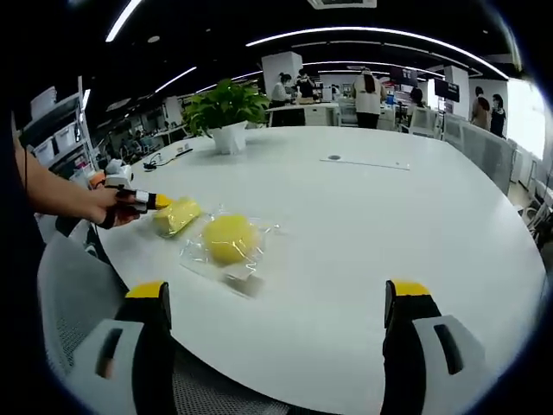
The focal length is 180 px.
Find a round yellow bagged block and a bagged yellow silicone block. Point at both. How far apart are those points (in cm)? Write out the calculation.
Round yellow bagged block: pixel (229, 239), depth ≈ 25.0 cm
Bagged yellow silicone block: pixel (175, 214), depth ≈ 33.0 cm
Gap in the image plane ≈ 14.2 cm
Depth gap = 33.0 - 25.0 = 8.0 cm
Total distance = √(gap in the image plane² + depth gap²) = √(14.2² + 8.0²) = 16.3 cm
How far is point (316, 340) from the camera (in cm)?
15.2
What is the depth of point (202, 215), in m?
0.383
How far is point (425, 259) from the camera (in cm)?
19.9
